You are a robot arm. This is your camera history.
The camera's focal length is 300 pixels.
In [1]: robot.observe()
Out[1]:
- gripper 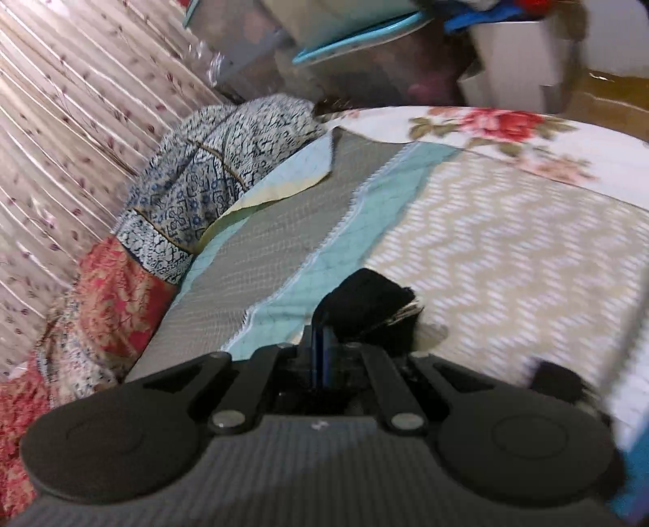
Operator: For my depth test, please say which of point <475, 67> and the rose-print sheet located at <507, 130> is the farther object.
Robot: Point <475, 67>.
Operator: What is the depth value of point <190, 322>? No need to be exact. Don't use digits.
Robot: Fifty-three centimetres.
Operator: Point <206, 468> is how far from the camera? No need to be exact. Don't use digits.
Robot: Four centimetres.
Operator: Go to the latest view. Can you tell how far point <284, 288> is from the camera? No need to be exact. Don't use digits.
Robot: Forty centimetres.
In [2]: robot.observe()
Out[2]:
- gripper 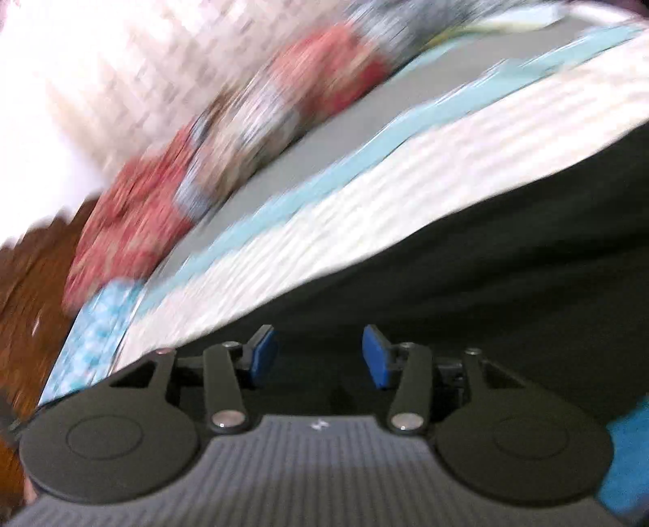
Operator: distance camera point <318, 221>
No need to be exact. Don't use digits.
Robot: Forty centimetres.
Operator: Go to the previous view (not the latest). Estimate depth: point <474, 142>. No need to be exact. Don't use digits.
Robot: Thirty-one centimetres.
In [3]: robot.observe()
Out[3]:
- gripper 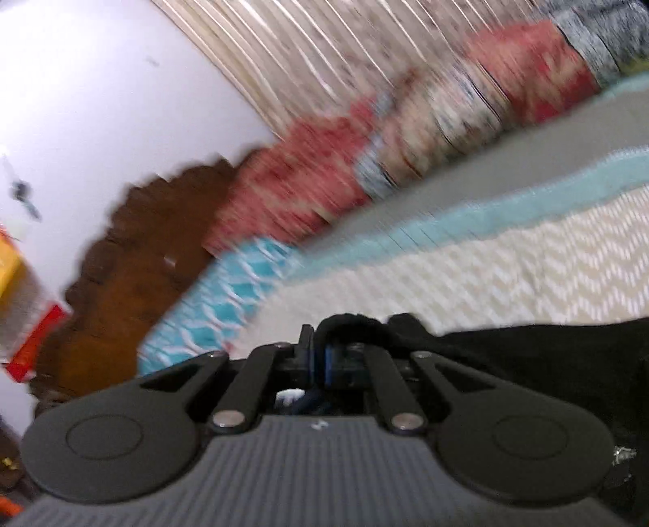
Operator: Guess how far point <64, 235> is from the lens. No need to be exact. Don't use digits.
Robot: Eighty-six centimetres.
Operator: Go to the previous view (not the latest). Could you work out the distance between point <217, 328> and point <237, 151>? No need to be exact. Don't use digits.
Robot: Forty-seven centimetres.
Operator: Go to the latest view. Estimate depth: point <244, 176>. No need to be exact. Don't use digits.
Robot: One hundred twenty-seven centimetres.
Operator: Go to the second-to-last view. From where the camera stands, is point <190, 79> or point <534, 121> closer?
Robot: Point <534, 121>.
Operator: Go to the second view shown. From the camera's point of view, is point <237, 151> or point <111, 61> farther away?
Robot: Point <111, 61>.
